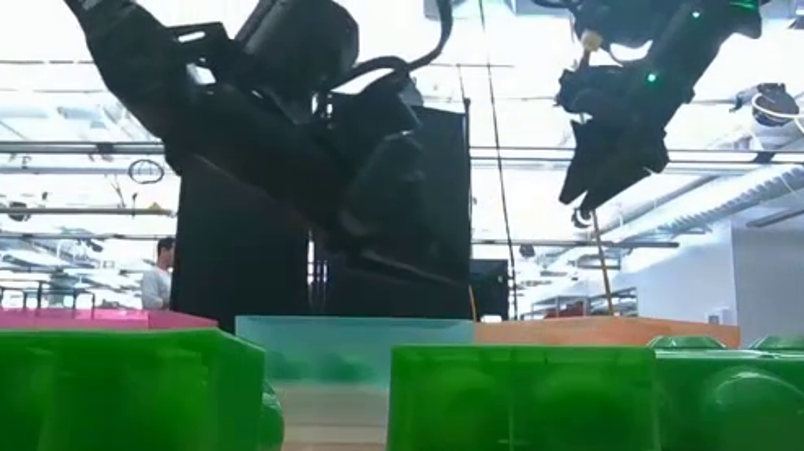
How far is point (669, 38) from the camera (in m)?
0.485
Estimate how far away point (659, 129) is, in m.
0.508
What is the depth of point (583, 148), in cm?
51.0
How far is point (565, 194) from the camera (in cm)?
53.1
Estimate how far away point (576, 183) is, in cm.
52.0
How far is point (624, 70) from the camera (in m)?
0.511
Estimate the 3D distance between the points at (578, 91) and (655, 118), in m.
0.086
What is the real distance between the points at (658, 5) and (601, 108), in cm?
13.9
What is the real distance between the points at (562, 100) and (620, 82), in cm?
5.6
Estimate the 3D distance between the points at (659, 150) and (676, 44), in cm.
11.4
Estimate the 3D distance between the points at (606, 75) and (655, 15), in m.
0.065
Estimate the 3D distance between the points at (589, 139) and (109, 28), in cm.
42.1
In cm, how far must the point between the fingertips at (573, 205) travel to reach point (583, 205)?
3.4
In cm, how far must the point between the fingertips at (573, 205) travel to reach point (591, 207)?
3.5
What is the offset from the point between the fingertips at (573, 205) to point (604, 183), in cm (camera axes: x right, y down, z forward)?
4.0, -2.7, 1.5
